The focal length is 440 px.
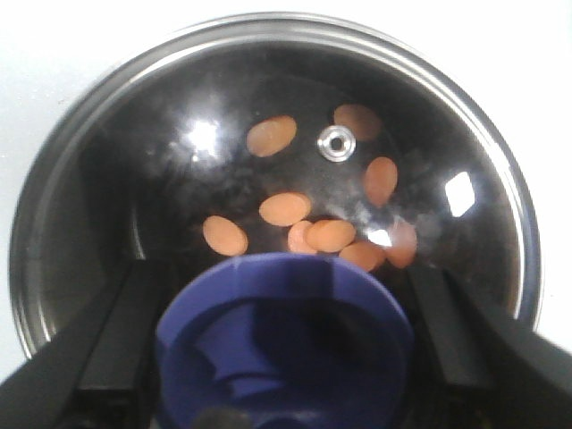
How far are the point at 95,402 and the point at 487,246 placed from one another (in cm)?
13.5

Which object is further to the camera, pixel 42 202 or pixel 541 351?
pixel 42 202

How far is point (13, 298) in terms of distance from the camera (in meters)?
0.141

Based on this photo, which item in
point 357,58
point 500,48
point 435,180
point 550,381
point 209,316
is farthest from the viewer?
point 500,48

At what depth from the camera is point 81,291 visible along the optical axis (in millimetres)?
166

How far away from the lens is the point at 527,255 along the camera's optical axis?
143mm

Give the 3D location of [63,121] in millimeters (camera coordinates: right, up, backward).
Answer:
(-68, 22, -135)

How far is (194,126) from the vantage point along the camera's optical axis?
0.212 metres

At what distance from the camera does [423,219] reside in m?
0.211

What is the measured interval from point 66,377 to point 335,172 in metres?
0.170

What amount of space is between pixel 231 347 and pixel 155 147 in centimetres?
13.7

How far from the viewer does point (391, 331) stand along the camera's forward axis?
0.296ft

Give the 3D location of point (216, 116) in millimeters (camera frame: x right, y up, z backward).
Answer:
(-34, 38, -213)

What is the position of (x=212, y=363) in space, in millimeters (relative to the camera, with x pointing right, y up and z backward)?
(-16, -36, -94)

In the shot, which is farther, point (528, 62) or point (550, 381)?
point (528, 62)

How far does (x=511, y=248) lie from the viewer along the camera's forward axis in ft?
0.478

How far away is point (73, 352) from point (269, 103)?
0.527ft

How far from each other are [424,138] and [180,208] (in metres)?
0.124

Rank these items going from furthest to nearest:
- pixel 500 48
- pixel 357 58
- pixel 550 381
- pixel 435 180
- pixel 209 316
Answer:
1. pixel 500 48
2. pixel 435 180
3. pixel 357 58
4. pixel 209 316
5. pixel 550 381

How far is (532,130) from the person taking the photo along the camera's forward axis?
0.754ft

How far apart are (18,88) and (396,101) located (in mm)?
183

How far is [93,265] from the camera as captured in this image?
178 mm

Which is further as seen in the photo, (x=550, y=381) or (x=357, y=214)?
(x=357, y=214)
